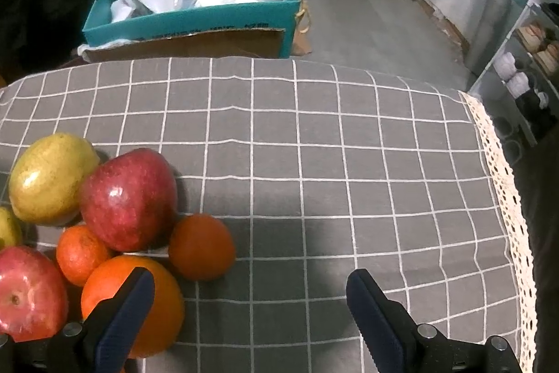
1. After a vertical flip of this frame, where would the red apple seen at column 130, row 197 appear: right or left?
left
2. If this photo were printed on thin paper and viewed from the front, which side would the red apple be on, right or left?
left
